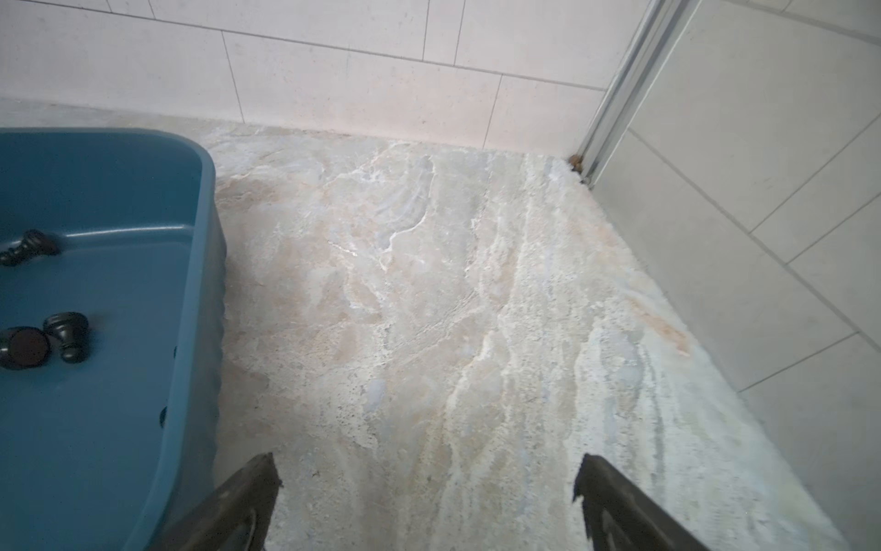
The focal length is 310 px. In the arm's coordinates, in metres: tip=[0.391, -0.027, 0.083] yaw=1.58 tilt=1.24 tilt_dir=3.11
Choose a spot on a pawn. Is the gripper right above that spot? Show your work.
Pawn: at (65, 326)
Spot straight below the gripper: (402, 521)
Error right in the picture ≈ -0.184 m
Error up in the picture ≈ 0.076 m
Picture right, in the arm's axes = (cos(yaw), sin(yaw)) = (cos(1.58), sin(1.58)) = (-0.009, 1.000)
Picture up, in the arm's axes = (-sin(yaw), cos(yaw)) = (-1.000, -0.009)
Move = error right · picture right + error up · picture up = -0.184 · (-0.009, 1.000) + 0.076 · (-1.000, -0.009) = (-0.074, -0.185) m
Target = tip + move = (0.391, -0.027) + (-0.074, -0.185) = (0.317, -0.212) m
Distance to move = √((-0.074)² + (-0.185)²) = 0.199 m
Lined up (within 0.02 m)? 0.199 ≥ 0.02, so no
